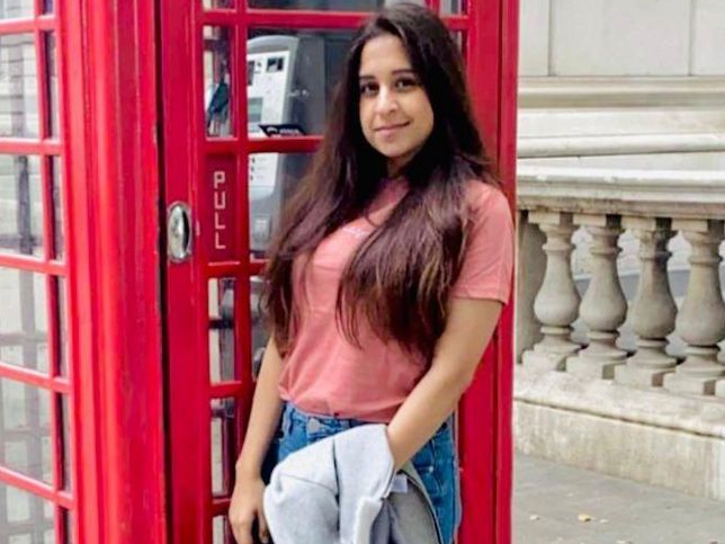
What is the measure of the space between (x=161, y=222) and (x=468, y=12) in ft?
2.66

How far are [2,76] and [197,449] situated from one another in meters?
0.89

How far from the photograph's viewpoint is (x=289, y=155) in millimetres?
3051

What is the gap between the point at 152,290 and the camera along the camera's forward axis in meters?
2.84

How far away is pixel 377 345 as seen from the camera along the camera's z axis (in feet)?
8.96

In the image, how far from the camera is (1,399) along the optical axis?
330 cm

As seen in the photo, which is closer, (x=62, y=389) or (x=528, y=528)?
(x=62, y=389)

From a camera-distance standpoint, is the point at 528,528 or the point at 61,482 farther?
the point at 528,528

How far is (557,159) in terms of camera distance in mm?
8884

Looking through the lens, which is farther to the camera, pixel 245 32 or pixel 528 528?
pixel 528 528

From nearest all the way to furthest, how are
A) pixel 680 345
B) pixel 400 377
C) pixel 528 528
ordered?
1. pixel 400 377
2. pixel 528 528
3. pixel 680 345

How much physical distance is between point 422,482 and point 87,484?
0.67m

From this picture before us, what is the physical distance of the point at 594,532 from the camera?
18.0ft

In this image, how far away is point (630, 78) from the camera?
9.66m

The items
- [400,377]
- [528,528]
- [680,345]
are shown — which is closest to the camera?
[400,377]

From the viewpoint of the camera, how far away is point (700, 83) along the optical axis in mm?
10055

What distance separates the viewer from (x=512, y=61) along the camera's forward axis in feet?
10.5

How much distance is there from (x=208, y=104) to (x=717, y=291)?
11.6 feet

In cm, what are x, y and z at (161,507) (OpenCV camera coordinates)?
(-40, 47, 292)

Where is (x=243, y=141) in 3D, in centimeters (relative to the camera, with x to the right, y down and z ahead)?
(-24, -26, 295)

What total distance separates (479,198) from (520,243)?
161 inches

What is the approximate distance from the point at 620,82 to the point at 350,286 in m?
7.17

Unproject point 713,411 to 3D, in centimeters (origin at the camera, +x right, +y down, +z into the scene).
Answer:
(135, 54, 579)
